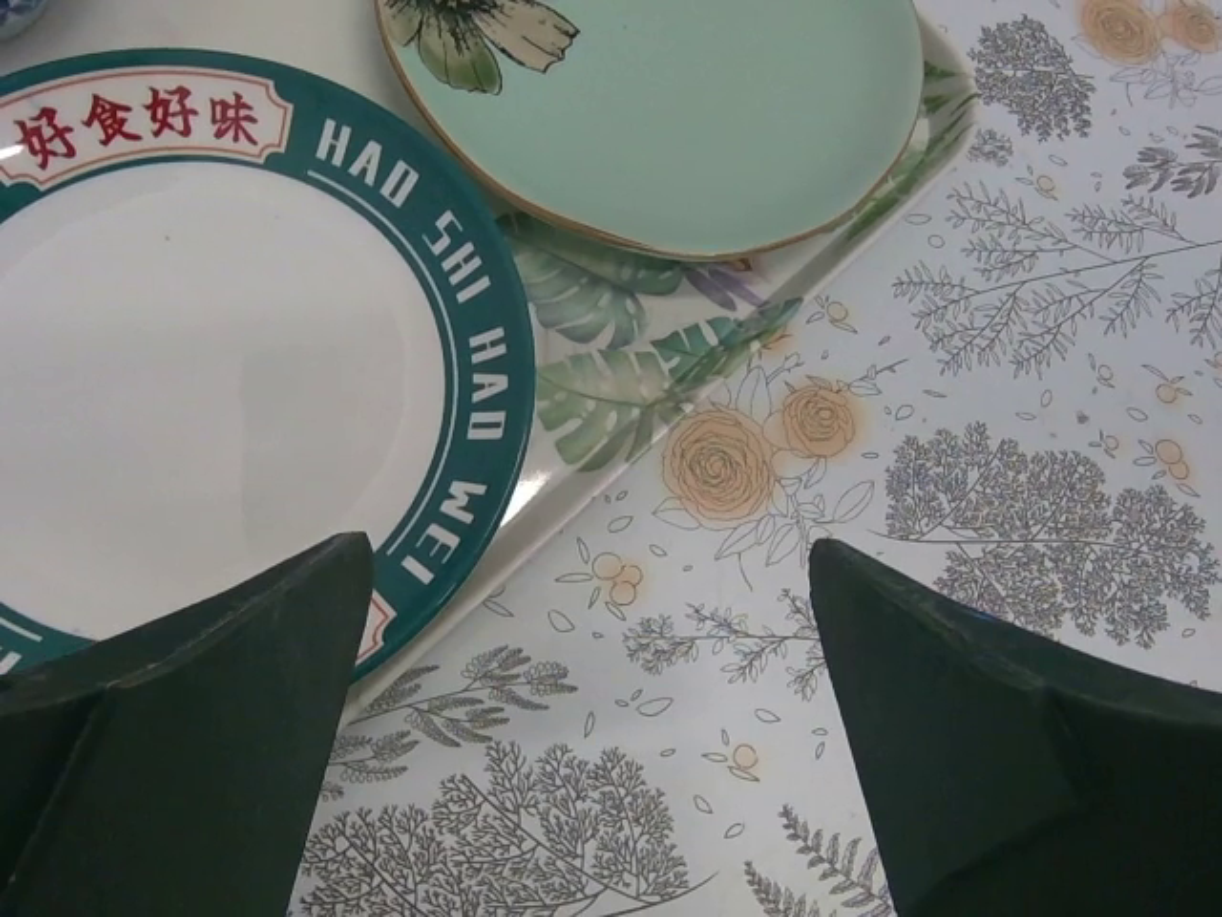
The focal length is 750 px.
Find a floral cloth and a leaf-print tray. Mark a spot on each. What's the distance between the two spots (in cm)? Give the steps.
Floral cloth: pixel (982, 411), depth ≈ 27.4 cm
Leaf-print tray: pixel (638, 333), depth ≈ 25.4 cm
Difference across the image ≈ 13.0 cm
Depth difference = 27.4 - 25.4 = 2.0 cm
Total distance = sqrt(difference across the image^2 + depth difference^2) = sqrt(13.0^2 + 2.0^2) = 13.2 cm
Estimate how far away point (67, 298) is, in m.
0.22
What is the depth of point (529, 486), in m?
0.23
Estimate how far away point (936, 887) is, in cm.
9.5
